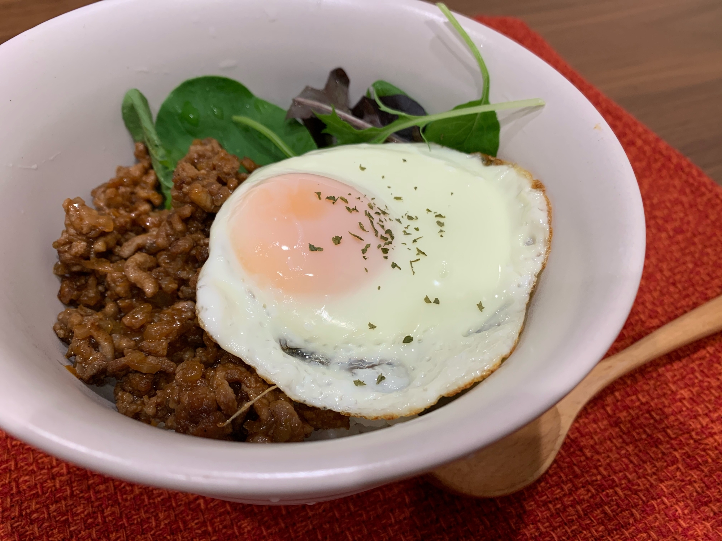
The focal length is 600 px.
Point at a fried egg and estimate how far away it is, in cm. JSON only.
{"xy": [375, 273], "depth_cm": 15.5}
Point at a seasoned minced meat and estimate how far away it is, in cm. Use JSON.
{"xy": [159, 306], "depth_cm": 16.3}
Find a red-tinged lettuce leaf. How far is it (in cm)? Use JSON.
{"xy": [322, 105], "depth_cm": 18.2}
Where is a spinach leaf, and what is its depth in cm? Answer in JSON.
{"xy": [217, 122], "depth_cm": 19.0}
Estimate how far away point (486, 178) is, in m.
0.169
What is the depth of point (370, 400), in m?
0.141
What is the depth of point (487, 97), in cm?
16.9
